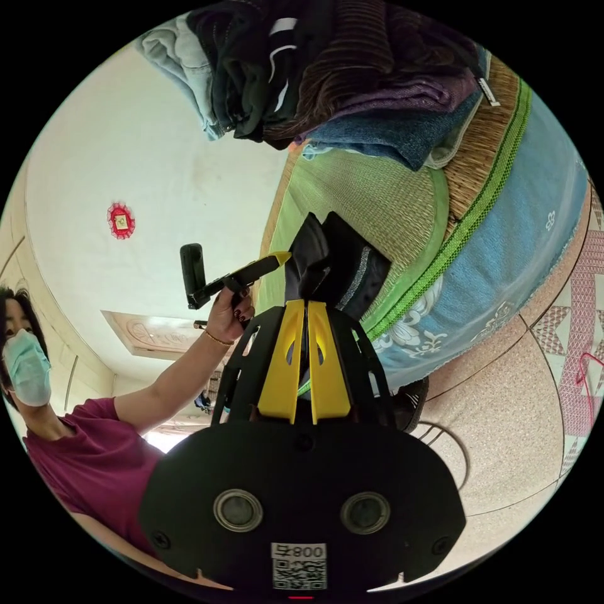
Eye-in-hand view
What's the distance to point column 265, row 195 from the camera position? 1027 mm
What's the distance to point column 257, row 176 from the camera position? 910 mm
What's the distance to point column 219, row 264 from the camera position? 1331 mm
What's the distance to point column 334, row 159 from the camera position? 338 mm
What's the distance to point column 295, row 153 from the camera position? 703 mm
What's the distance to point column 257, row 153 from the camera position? 799 mm
